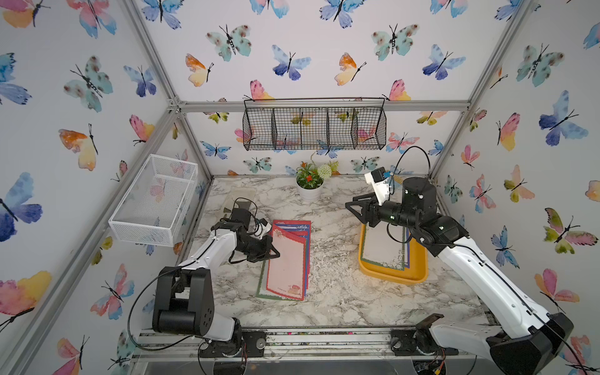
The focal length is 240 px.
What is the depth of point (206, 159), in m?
1.181
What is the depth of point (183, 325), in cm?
43.9
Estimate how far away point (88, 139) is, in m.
0.624
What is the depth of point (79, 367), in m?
0.567
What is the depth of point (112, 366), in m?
0.660
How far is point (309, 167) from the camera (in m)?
1.028
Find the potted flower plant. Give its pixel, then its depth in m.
(310, 178), 1.016 m
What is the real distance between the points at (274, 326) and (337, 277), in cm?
28.3
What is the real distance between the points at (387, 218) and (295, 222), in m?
0.524
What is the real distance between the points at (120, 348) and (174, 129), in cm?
78.8
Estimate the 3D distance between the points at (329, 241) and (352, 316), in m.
0.297
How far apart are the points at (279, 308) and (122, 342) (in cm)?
47.1
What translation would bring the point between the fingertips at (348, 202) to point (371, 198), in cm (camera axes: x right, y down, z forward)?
5.0, -1.1, -6.7
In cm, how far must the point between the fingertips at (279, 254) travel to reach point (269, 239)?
10.1
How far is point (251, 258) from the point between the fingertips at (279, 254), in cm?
10.7
